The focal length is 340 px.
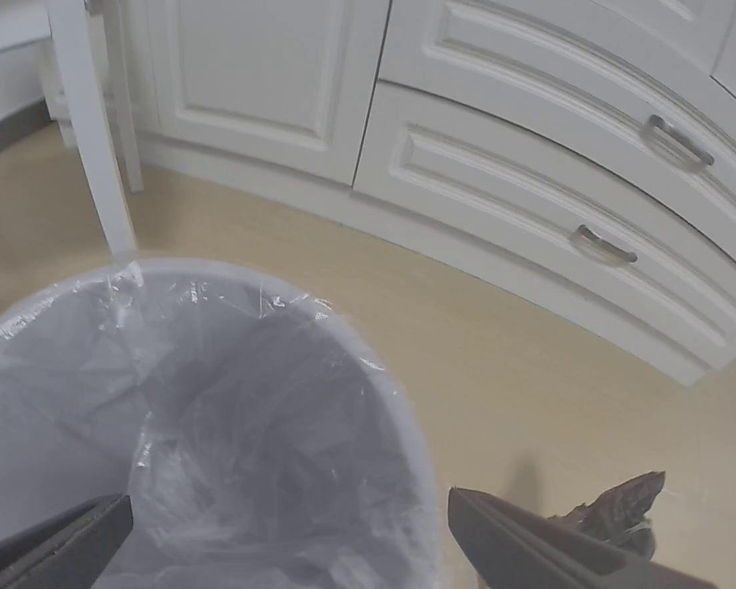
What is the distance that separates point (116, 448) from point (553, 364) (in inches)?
23.32

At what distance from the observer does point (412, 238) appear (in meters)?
0.610

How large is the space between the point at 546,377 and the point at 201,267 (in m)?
0.521

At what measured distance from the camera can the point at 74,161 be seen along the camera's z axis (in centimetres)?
61.5

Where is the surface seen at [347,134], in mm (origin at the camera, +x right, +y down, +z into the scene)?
(-23, -243, 509)

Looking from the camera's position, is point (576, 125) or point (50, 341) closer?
point (50, 341)

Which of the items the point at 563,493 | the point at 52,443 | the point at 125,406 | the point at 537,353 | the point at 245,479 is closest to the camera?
the point at 52,443

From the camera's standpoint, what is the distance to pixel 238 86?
486 millimetres

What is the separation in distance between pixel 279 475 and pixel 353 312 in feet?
1.040

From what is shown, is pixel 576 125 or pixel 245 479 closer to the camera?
pixel 245 479

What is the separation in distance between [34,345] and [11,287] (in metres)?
0.433

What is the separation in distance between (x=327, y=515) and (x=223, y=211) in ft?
1.852

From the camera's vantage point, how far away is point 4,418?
10.1 centimetres

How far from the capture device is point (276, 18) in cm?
40.7

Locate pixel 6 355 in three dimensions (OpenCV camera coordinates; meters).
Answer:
(-0.176, 0.027, 0.109)

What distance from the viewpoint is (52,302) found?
132mm

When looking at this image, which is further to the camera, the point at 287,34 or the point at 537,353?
the point at 537,353

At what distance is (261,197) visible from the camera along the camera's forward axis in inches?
25.16

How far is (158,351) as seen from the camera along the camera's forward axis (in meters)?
0.181

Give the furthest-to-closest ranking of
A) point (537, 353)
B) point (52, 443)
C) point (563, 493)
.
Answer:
1. point (537, 353)
2. point (563, 493)
3. point (52, 443)

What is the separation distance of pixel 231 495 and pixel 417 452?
0.510 ft

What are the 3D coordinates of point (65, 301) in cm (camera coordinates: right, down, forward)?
(-15.7, 0.0, 13.7)

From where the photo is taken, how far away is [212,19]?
1.364 feet
